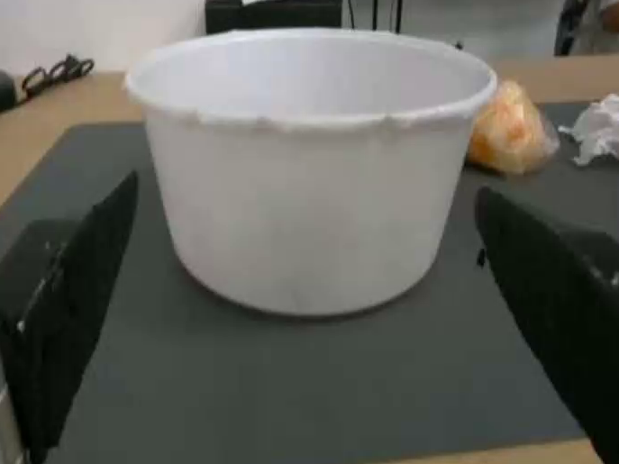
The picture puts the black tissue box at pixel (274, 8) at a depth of 59.2 cm.
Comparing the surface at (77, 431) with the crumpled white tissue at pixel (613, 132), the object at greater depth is the crumpled white tissue at pixel (613, 132).
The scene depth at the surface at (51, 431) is 8.4 cm.
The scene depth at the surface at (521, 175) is 40.7 cm.
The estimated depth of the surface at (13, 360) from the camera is 7.4 cm.
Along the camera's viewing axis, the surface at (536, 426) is 21.0 cm out.
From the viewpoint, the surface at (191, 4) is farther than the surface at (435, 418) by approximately 53.8 cm.
